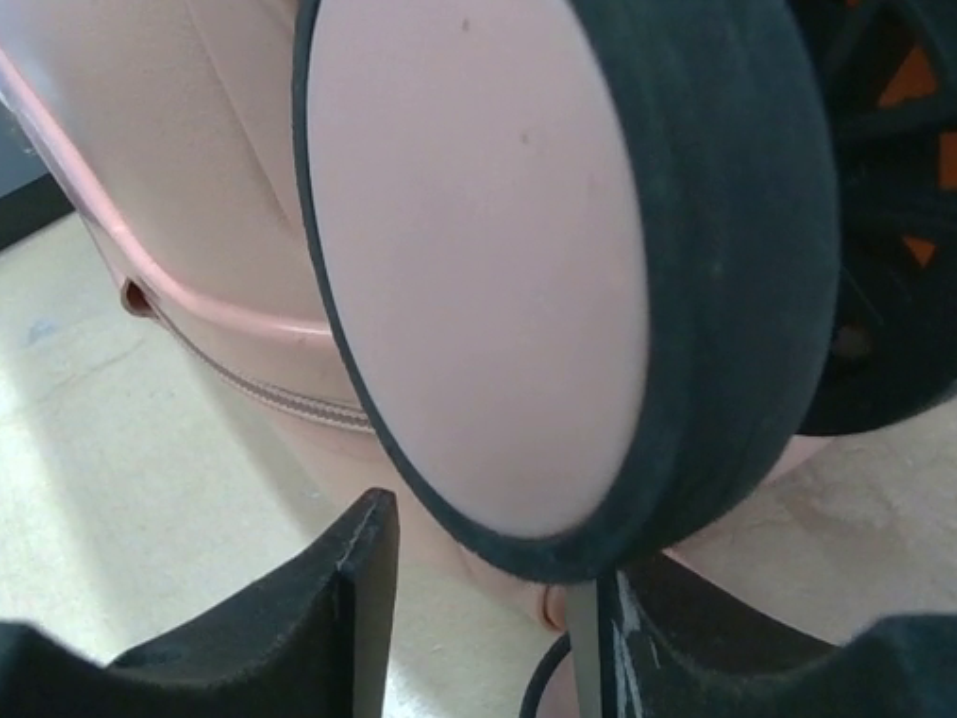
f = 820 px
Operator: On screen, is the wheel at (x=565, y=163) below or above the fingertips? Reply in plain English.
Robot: In the photo, the wheel at (x=565, y=163) is above the fingertips.
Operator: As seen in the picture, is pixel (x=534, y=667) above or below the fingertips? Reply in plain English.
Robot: Pixel (x=534, y=667) appears below the fingertips in the picture.
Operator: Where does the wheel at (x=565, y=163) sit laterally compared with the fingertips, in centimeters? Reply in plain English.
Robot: The left-right offset of the wheel at (x=565, y=163) with respect to the end effector is 0.6 centimeters right.
